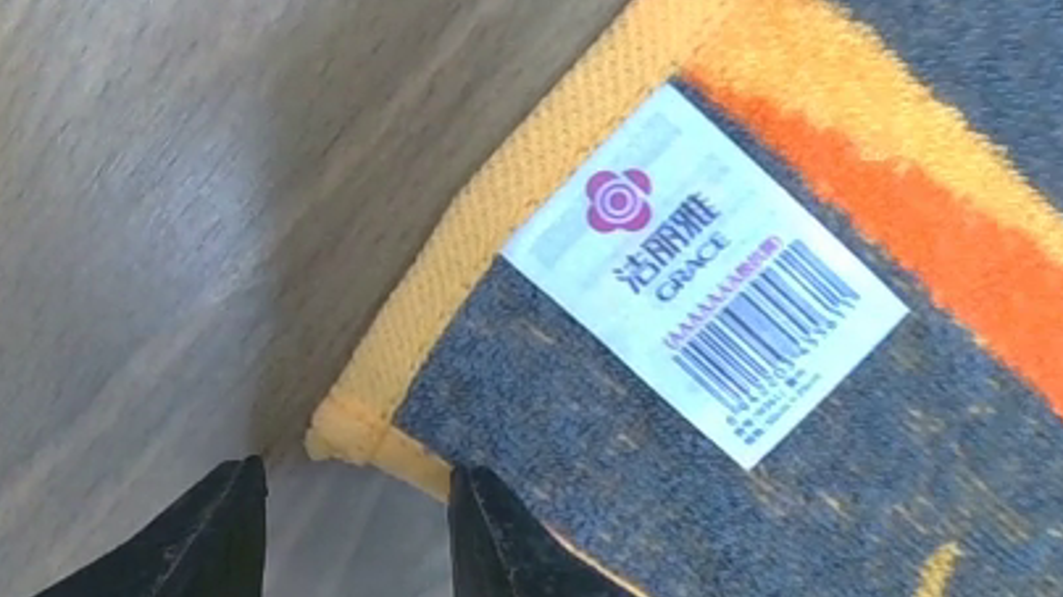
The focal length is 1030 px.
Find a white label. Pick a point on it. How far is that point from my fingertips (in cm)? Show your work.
Where the fingertips would meet: at (353, 482), depth ≈ 14.9 cm
White label: at (669, 248), depth ≈ 13.9 cm
Ahead = object depth - fingertip depth = 13.9 - 14.9 = -1.0 cm
Right of the fingertips ≈ 4.3 cm
Down from the fingertips ≈ -3.3 cm
Straight-line distance = √(ahead² + right² + down²) = √((-1.0)² + 4.3² + (-3.3)²) = 5.5 cm
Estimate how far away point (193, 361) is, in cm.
15.1
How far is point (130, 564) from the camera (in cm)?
10.2
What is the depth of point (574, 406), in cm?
14.9
